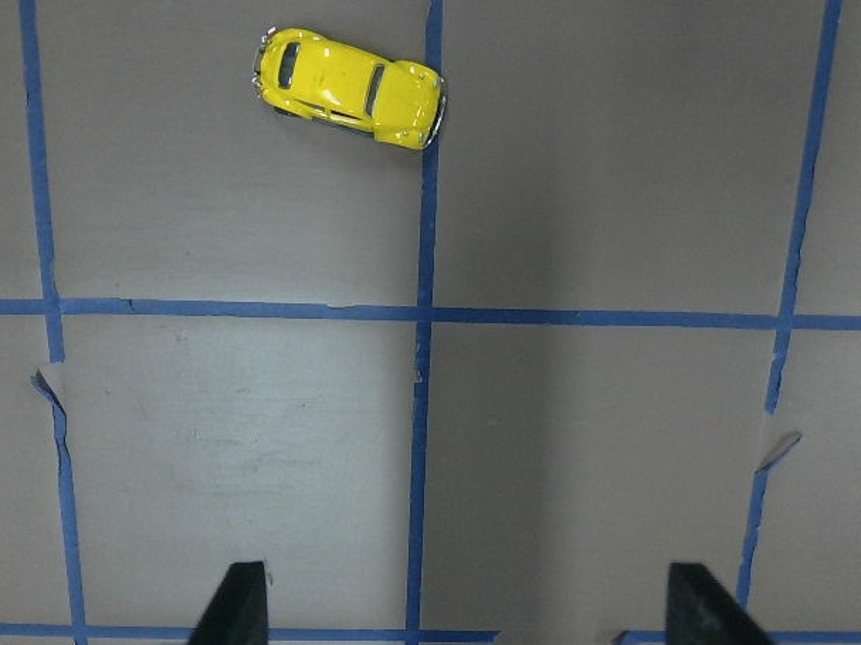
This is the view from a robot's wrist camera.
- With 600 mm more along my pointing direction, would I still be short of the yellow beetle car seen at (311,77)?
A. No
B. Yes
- A
